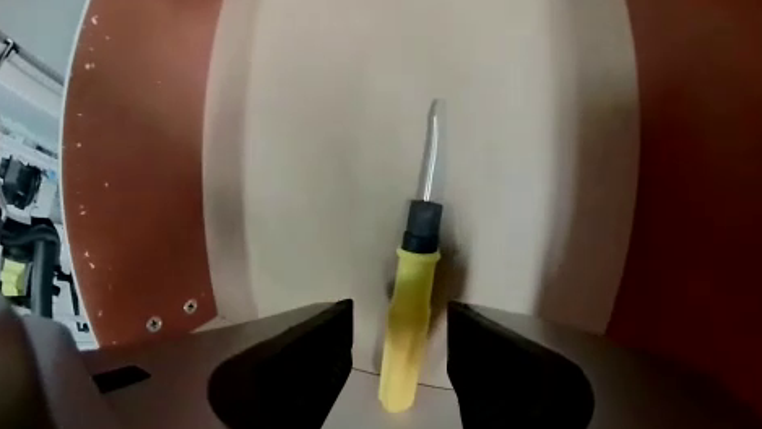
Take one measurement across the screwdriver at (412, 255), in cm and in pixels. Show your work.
Real span ≈ 2.0 cm
Endpoints: (396, 253), (438, 259)
Span in pixels = √((438 - 396)² + (259 - 253)²) = 42 px
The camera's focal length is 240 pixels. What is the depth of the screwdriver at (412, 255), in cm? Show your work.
Depth = focal length · real span / span in pixels = 240 · 2.0 / 42 = 11.4 cm
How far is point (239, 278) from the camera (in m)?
0.15
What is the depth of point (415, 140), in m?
0.12
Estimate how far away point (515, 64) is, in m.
0.10
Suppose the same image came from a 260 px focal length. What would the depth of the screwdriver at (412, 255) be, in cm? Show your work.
Depth = focal length · real span / span in pixels = 260 · 2.0 / 42 = 12.4 cm
